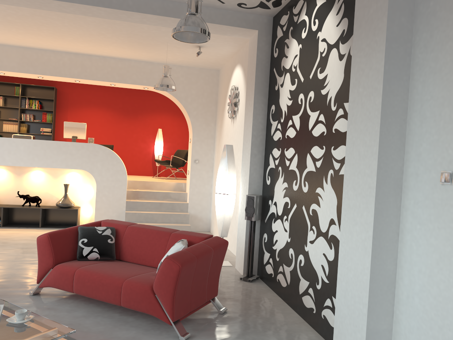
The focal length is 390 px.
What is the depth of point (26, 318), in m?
2.772
